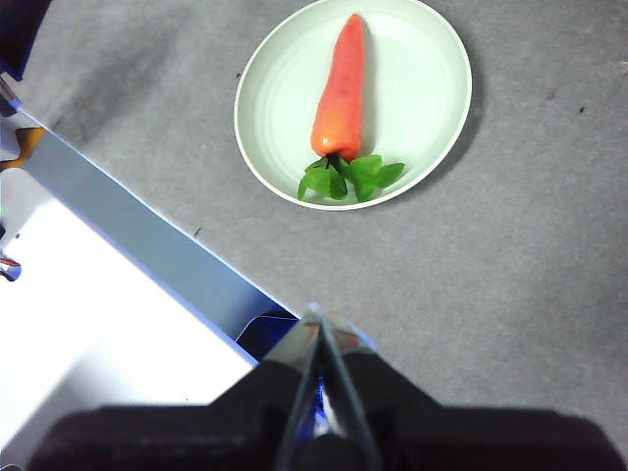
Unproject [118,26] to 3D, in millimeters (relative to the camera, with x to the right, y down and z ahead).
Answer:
(-225, -230, 491)

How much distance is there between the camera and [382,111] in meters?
0.38

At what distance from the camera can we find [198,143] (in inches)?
16.69

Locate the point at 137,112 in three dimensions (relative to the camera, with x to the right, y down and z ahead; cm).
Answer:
(-18.7, -12.4, 45.2)

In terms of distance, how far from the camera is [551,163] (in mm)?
334

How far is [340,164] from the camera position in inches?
14.16

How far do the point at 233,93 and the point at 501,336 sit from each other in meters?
0.32

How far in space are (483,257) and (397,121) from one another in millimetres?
134

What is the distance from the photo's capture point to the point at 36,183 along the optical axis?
1.534ft

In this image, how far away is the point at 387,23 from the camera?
15.55 inches

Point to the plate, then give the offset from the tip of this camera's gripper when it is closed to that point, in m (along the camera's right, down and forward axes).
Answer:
[422, 89], offset (0.085, -0.148, 0.241)

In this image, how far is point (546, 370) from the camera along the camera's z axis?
0.30 metres

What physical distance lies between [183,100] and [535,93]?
1.048 feet

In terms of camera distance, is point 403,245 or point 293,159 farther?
point 293,159

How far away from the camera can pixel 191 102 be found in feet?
1.44

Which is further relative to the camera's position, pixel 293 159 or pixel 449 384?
pixel 293 159

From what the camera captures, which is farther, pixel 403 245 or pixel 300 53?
pixel 300 53

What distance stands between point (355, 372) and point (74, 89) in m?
0.51
